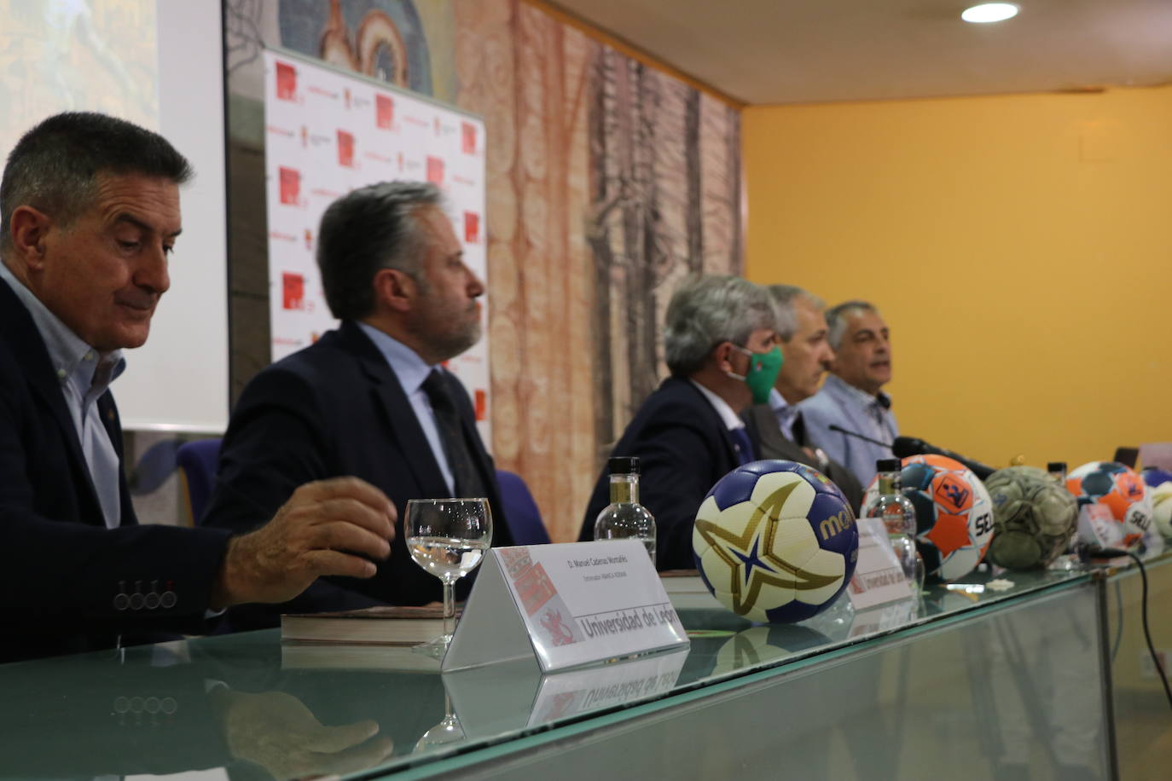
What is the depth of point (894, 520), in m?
1.821
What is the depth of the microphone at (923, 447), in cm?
249.0
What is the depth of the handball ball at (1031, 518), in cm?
217.2
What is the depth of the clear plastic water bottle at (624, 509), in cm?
155.0
